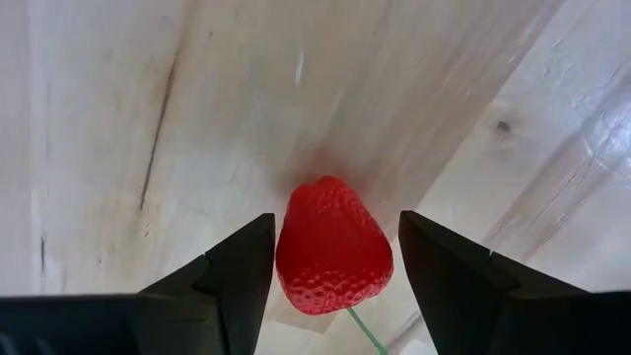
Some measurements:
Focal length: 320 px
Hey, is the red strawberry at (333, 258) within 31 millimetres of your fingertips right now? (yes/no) yes
